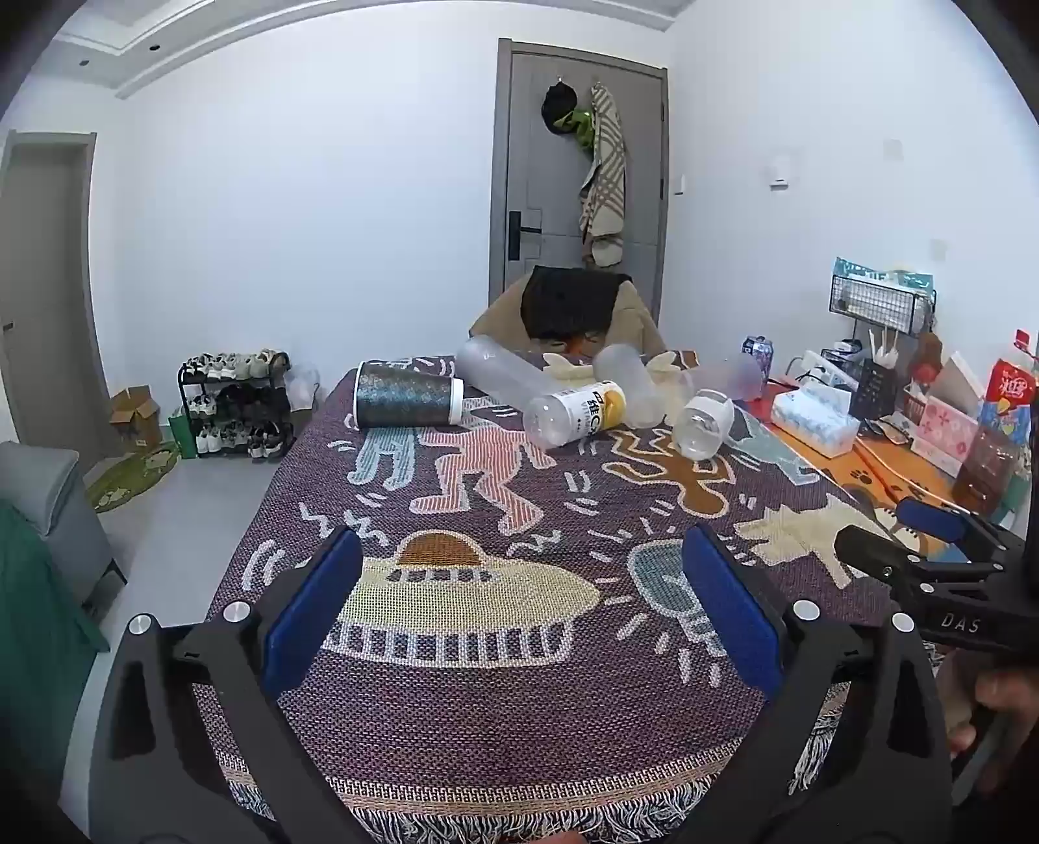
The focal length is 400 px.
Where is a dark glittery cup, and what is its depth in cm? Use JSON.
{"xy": [391, 397], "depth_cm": 47.1}
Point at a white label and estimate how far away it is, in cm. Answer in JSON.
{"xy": [597, 406], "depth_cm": 47.8}
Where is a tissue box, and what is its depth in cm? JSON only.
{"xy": [820, 426], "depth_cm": 47.5}
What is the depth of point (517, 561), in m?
0.30
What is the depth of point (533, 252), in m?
1.79
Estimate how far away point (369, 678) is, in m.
0.20
